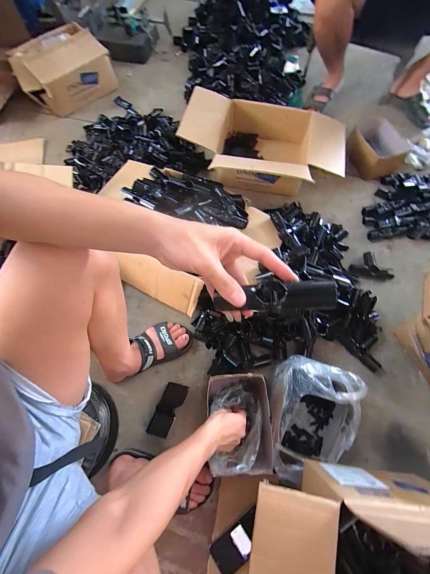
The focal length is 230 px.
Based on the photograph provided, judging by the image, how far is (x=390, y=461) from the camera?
0.588 m

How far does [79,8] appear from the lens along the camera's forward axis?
50.72 inches

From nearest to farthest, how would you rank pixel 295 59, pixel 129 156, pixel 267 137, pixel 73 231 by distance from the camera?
pixel 73 231 < pixel 129 156 < pixel 267 137 < pixel 295 59

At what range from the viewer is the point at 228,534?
52.6 cm

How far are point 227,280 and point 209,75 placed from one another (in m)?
1.192

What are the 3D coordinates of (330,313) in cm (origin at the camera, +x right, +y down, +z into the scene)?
(34.8, 8.1, 68.5)

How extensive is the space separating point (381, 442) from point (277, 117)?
112.4 centimetres

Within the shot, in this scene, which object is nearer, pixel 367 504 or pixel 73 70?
pixel 367 504

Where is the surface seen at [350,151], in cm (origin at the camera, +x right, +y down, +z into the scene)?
(50.7, -50.3, 86.4)

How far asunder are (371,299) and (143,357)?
2.188 ft

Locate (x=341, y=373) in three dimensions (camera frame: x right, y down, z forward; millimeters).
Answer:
(308, 212, 553)

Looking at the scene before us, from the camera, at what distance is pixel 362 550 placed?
393mm

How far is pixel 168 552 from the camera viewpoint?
1.726 ft

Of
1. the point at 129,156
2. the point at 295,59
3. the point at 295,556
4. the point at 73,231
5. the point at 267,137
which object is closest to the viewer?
the point at 73,231

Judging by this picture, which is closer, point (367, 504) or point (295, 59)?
point (367, 504)

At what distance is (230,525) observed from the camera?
529mm

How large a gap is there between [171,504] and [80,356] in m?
0.270

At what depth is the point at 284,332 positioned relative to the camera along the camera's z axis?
60.9 centimetres

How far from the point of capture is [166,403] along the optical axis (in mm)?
608

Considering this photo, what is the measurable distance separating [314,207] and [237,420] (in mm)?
826

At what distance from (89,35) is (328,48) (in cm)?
99.6

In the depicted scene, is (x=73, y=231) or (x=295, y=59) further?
(x=295, y=59)

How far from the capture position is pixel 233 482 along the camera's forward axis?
22.37 inches
